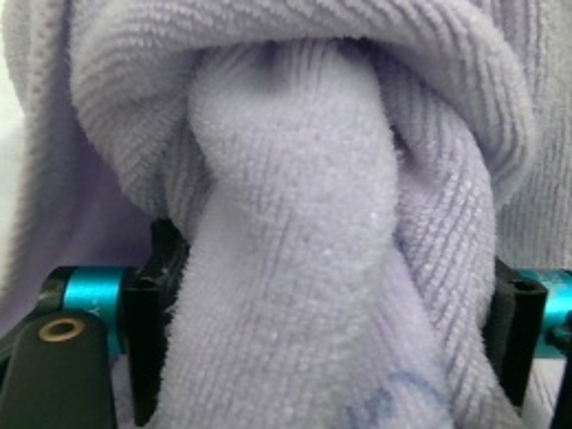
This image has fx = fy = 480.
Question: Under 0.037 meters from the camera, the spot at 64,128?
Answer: no

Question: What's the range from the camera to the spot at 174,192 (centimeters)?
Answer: about 8.4 centimeters

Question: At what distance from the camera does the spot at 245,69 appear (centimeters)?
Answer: about 7.1 centimeters

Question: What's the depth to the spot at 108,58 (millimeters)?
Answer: about 72 millimeters

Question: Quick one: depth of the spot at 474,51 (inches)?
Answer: about 2.7 inches

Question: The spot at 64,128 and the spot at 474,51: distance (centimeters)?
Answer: about 7.3 centimeters

